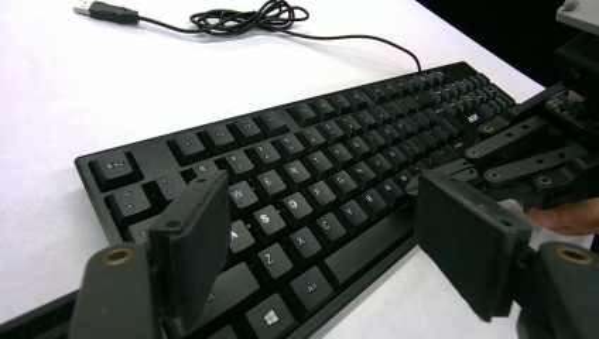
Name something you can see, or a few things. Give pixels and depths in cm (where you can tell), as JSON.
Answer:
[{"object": "loose USB plug", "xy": [106, 12]}, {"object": "keyboard", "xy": [339, 133], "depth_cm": 21.4}]

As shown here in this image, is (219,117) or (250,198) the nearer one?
(250,198)

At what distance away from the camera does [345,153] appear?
0.670ft

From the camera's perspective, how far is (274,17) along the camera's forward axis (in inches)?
12.72

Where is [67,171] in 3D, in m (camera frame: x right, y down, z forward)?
(-0.123, 0.001, 0.161)

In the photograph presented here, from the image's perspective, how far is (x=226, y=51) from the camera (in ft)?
0.909

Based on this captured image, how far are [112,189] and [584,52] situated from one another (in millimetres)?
258

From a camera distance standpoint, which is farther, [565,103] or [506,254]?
[565,103]

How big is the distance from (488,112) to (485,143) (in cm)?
14.8

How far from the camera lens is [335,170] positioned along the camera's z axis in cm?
19.7

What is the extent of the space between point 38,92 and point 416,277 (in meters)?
0.257

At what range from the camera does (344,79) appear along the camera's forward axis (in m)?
0.308

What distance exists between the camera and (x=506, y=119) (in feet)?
0.674

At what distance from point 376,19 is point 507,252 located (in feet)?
1.466

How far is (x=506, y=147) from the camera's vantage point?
192mm

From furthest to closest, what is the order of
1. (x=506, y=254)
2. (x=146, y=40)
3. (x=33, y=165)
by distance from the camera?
(x=146, y=40)
(x=33, y=165)
(x=506, y=254)

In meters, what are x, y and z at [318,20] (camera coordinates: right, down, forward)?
(0.023, -0.184, 0.377)

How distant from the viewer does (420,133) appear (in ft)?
0.817
